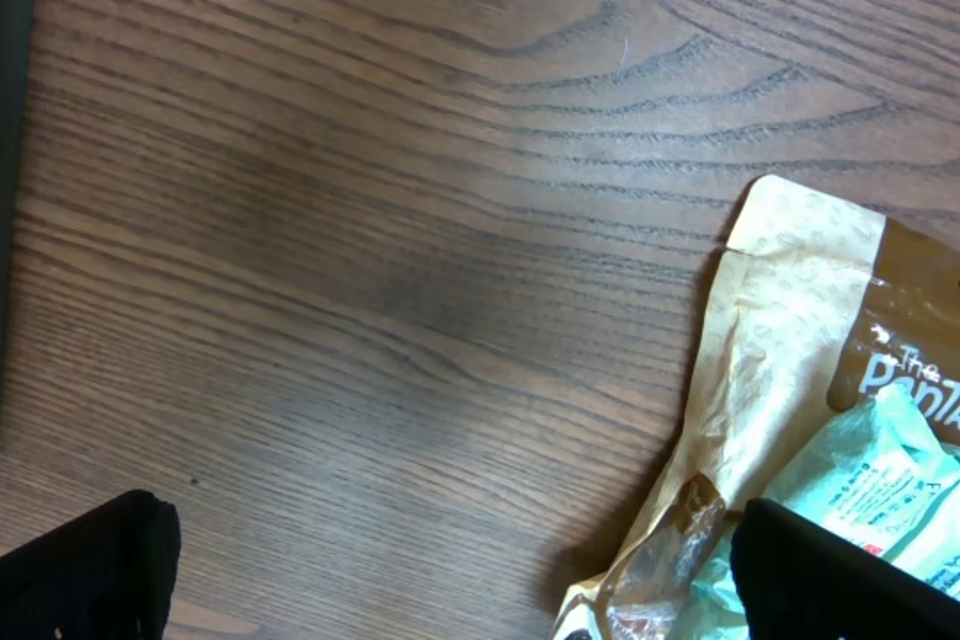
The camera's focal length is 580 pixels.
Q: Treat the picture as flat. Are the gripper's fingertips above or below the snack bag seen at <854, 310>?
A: below
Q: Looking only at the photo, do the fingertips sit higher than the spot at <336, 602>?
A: yes
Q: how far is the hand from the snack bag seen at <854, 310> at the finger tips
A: 16.8 centimetres
